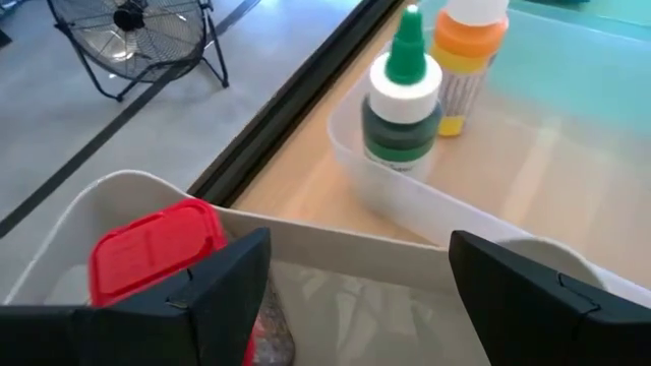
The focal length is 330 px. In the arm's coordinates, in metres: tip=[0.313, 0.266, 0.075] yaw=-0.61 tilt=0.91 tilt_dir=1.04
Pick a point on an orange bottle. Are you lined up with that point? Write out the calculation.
Orange bottle: pixel (471, 28)
Where the gripper would land, going straight down: (363, 299)
Offset right in the image ≈ 0.058 m
Offset up in the image ≈ 0.102 m
Image right, in the arm's axes = (cos(yaw), sin(yaw)) = (cos(-0.61), sin(-0.61)) = (0.820, -0.573)
Image up, in the arm's axes = (-sin(yaw), cos(yaw)) = (0.573, 0.820)
Move = offset right * image right + offset up * image up = 0.058 * (0.820, -0.573) + 0.102 * (0.573, 0.820) = (0.106, 0.050) m
Target = tip + move = (0.313, 0.266) + (0.106, 0.050) = (0.419, 0.316) m
Distance to move = sqrt(0.106^2 + 0.050^2) = 0.117 m
Lined up (within 0.02 m)? 0.117 >= 0.02, so no
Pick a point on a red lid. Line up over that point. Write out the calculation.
Red lid: pixel (153, 248)
Where the gripper would land, going straight down: (363, 299)
Offset right in the image ≈ -0.070 m
Offset up in the image ≈ -0.001 m
Image right, in the arm's axes = (cos(yaw), sin(yaw)) = (cos(-0.61), sin(-0.61)) = (0.820, -0.573)
Image up, in the arm's axes = (-sin(yaw), cos(yaw)) = (0.573, 0.820)
Move = offset right * image right + offset up * image up = -0.070 * (0.820, -0.573) + (-0.001) * (0.573, 0.820) = (-0.058, 0.039) m
Target = tip + move = (0.313, 0.266) + (-0.058, 0.039) = (0.255, 0.305) m
Distance to move = sqrt((-0.058)^2 + 0.039^2) = 0.070 m
Lined up to begin with (within 0.02 m)? 0.070 >= 0.02, so no
